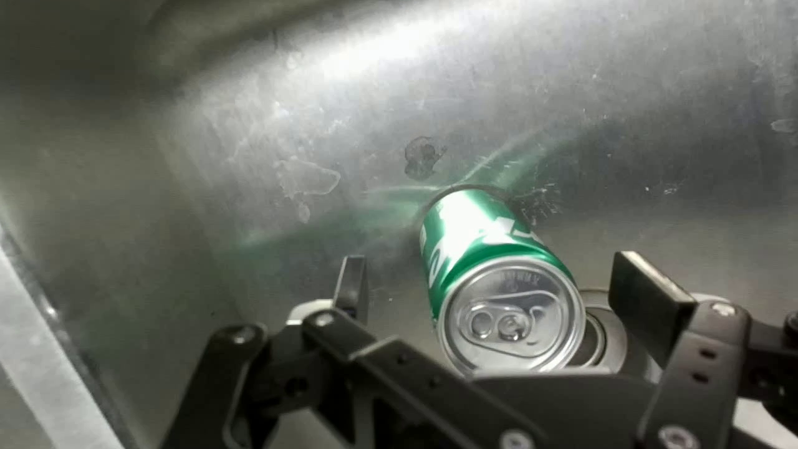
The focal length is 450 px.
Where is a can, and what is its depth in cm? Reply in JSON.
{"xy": [467, 231], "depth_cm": 19.0}
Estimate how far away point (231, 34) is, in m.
0.229
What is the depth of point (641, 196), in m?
0.260
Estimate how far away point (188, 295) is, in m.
0.207
